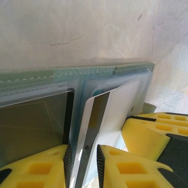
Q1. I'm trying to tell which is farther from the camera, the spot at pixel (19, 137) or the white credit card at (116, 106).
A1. Between the spot at pixel (19, 137) and the white credit card at (116, 106), the more distant from the lens is the white credit card at (116, 106).

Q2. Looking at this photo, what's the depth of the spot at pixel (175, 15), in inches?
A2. The spot at pixel (175, 15) is at a depth of 5.1 in.

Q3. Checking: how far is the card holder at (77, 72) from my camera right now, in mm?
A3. Seen from the camera, the card holder at (77, 72) lies at a depth of 79 mm.

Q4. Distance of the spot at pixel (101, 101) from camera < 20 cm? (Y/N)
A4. Y.

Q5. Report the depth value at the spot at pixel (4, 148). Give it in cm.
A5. In this image, the depth of the spot at pixel (4, 148) is roughly 6.1 cm.

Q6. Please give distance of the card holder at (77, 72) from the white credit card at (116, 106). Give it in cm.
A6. The distance separating the card holder at (77, 72) and the white credit card at (116, 106) is roughly 3.9 cm.

